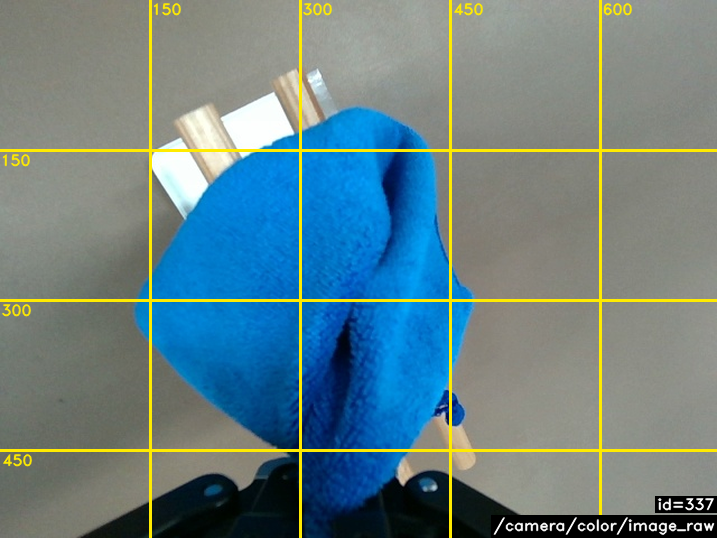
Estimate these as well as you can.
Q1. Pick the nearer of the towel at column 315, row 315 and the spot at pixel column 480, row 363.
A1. The towel at column 315, row 315

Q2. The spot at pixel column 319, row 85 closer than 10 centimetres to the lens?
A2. No

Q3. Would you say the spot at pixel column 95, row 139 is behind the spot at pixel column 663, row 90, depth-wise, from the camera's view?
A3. No

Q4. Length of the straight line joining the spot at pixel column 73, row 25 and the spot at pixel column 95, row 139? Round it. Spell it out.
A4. Six centimetres

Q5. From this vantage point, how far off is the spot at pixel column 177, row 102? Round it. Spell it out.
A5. Twenty-five centimetres

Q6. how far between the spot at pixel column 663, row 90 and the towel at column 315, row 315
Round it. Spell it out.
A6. Forty-one centimetres

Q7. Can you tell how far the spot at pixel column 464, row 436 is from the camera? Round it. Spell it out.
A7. Twenty-six centimetres

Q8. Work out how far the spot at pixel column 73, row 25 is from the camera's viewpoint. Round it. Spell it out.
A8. Twenty-three centimetres

